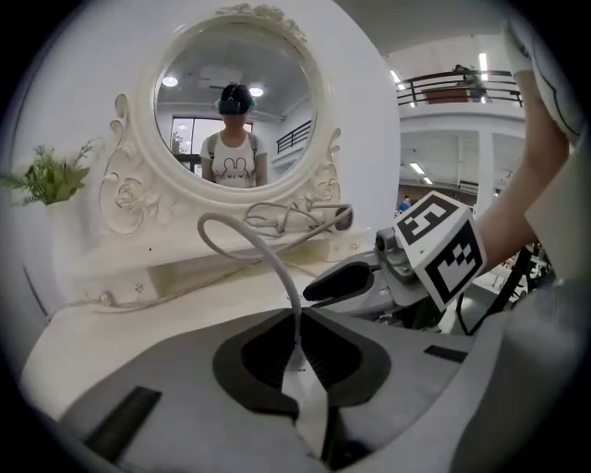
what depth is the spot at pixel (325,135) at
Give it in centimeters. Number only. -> 37.4
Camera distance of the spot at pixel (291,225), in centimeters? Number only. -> 29.2
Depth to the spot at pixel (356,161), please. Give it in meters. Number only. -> 0.505
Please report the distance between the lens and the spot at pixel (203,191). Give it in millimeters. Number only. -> 251
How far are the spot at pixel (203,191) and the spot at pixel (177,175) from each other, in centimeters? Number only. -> 6.3
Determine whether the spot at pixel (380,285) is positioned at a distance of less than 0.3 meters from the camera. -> Yes.
